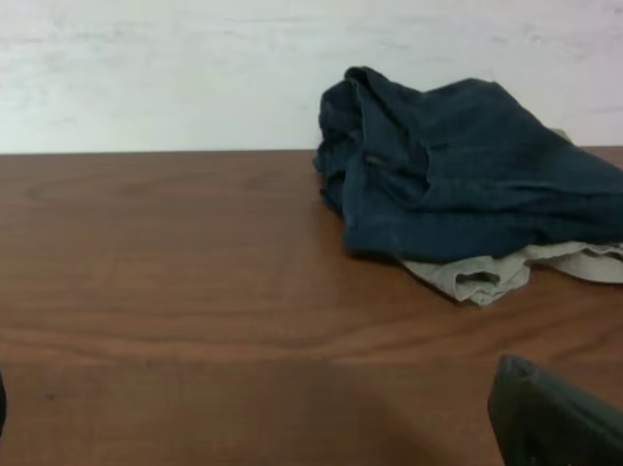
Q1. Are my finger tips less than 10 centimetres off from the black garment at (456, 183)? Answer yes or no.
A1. No.

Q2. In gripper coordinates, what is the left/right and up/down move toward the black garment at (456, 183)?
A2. 16.2 centimetres to the right and 6.3 centimetres down.

